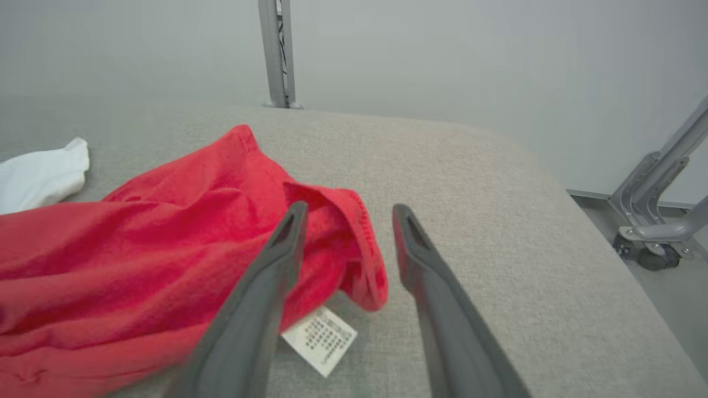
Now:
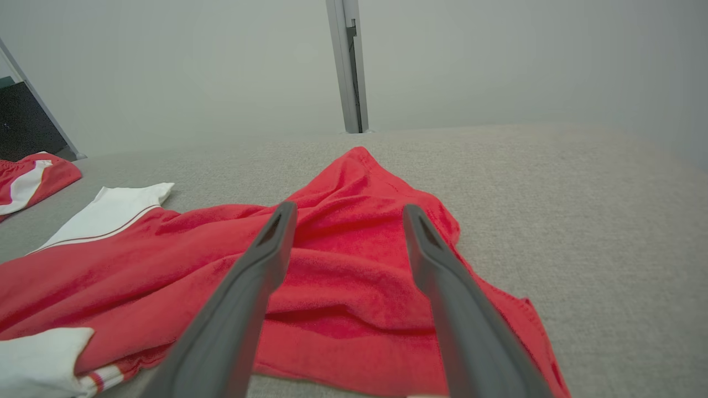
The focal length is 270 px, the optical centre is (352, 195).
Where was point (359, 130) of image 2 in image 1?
[286, 102]
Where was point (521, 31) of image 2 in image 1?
[448, 25]
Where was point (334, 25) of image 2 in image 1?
out of view
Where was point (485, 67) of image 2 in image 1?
[413, 56]
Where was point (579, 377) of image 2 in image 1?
[361, 374]
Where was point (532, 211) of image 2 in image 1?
[387, 211]
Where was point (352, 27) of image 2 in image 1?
out of view
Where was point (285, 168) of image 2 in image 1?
[163, 138]
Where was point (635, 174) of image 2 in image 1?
[495, 183]
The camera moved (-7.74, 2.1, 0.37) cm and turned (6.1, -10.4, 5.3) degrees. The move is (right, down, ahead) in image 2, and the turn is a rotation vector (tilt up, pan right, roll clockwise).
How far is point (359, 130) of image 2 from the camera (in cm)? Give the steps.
Match in image 1: (286, 102)
Lens distortion: small
With the camera's turn undone = (286, 102) rotated by (-6.1, 10.4, -5.3) degrees = (331, 139)
Parallax in x = 331 - 359 = -28 px
Pixels from centre = 331 - 352 = -21 px
Depth = (focal length * move right - pixels from centre * move ahead) / parallax = (270 * (-7.74) - (-21) * 0.37) / (-28) = (-2089.8 - (-7.77)) / (-28) = -2082.03 / (-28) = 74.4 cm
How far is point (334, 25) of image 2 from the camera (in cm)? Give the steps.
Match in image 1: out of view, so can't triangulate
Estimated depth: about 58.3 cm
